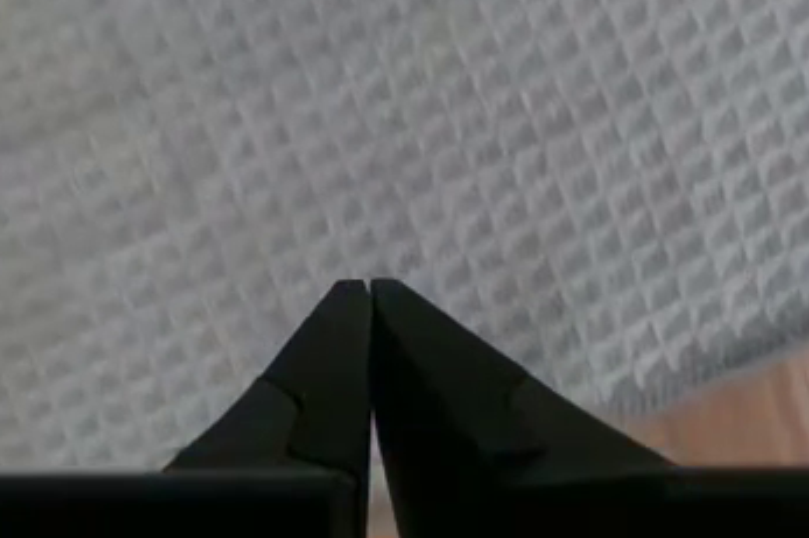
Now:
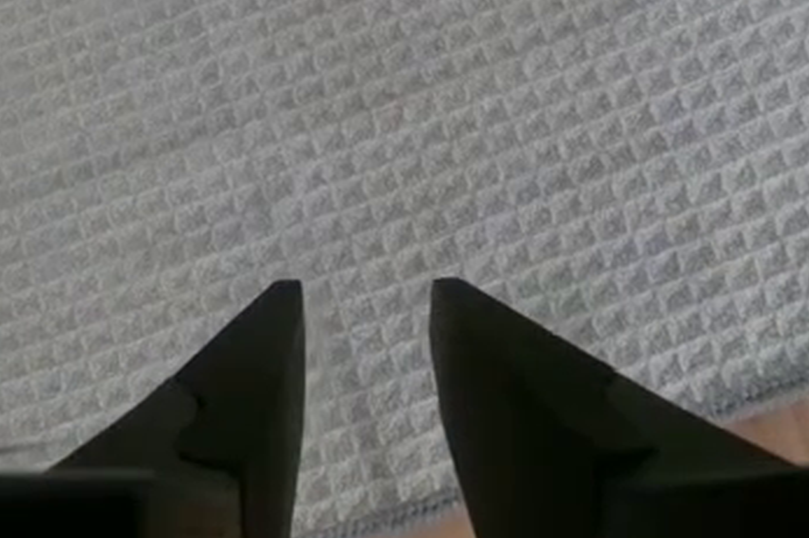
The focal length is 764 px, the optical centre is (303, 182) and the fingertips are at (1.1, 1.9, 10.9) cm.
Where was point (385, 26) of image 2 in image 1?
out of view
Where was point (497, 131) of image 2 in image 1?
[452, 82]
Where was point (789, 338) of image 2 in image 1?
[768, 297]
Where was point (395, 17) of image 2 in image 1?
out of view
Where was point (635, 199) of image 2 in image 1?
[607, 153]
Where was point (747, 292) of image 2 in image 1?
[727, 250]
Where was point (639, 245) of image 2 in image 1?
[613, 205]
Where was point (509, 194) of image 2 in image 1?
[468, 155]
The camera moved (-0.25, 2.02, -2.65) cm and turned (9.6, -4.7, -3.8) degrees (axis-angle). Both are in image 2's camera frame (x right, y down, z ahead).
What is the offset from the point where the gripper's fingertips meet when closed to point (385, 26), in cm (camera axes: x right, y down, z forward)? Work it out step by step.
Same point in image 1: out of view, so can't triangulate
Depth by eye ≈ 18.6 cm
Right of the camera = (x - centre x) · depth / focal length = (385 - 303) · 18.6 / 764 = 2.0 cm
Down from the camera = (y - centre y) · depth / focal length = (26 - 182) · 18.6 / 764 = -3.8 cm
From the fingertips = (right, down, depth) - fingertips = (2.0, -3.8, 18.6) - (1.1, 1.9, 10.9) = (0.9, -5.7, 7.7) cm
Between the fingers? no
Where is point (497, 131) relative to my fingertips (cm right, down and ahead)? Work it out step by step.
Same point in image 1: (452, 82)
Lens distortion: small
Without the rotation = (452, 82) rotated by (-9.6, 4.7, 3.8) degrees = (519, 222)
Shift in y = 222 - 131 = 91 px
Pixels from centre = 222 - 182 = 40 px
Depth = (focal length · move down - pixels from centre · move ahead) / shift = (764 · 2.02 - 40 · (-2.65)) / 91 = (1543.28 - (-106)) / 91 = 1649.28 / 91 = 18.1 cm
Right of the camera = (x - centre x) · depth / focal length = (497 - 303) · 18.1 / 764 = 4.6 cm
Down from the camera = (y - centre y) · depth / focal length = (131 - 182) · 18.1 / 764 = -1.2 cm
From the fingertips = (right, down, depth) - fingertips = (4.6, -1.2, 18.1) - (1.1, 1.9, 10.9) = (3.5, -3.1, 7.2) cm
Between the fingers? no
